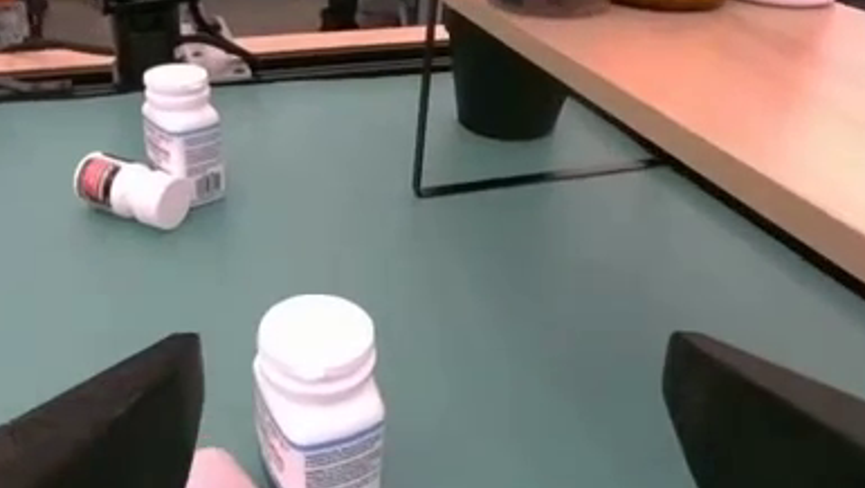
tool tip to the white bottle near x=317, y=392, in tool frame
Left 2.5 centimeters, down 7.4 centimeters and forward 10.6 centimeters.
